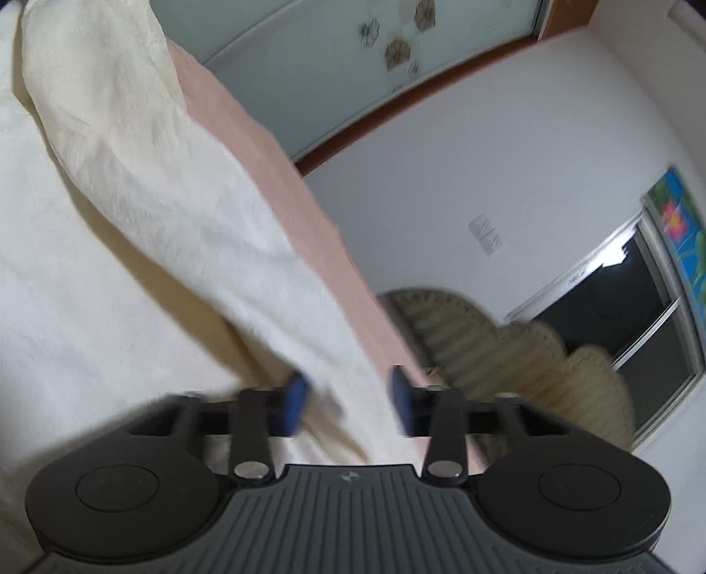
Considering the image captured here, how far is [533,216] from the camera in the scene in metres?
1.385

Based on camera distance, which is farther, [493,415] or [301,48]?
[301,48]

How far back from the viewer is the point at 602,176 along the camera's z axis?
127.9 centimetres

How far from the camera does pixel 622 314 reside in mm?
1302

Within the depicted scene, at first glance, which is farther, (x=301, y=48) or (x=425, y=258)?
(x=425, y=258)

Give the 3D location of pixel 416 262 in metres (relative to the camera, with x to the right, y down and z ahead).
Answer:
(0.300, -0.157, 1.497)

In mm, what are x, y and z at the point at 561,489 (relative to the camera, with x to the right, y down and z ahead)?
(40, 36, 45)

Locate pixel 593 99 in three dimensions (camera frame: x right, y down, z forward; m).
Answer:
(1.411, -1.146, 1.257)

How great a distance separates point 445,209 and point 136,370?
5.027ft

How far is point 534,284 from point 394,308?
0.688 metres

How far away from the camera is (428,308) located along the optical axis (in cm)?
144.2

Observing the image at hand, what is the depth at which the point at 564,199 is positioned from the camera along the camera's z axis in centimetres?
134.5

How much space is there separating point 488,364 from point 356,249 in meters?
0.818

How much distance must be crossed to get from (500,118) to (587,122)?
21.41 inches

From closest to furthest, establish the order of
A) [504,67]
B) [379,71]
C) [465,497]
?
[465,497] < [379,71] < [504,67]

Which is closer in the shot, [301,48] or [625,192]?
[301,48]

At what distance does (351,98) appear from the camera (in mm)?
1302

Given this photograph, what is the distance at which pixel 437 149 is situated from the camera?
58.53 inches

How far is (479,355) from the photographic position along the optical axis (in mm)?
1377

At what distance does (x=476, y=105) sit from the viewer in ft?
4.712

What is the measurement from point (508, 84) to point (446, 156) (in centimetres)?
62.6

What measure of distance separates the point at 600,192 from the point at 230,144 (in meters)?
1.751

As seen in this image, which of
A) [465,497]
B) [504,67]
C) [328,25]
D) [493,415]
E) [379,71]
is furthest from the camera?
[504,67]
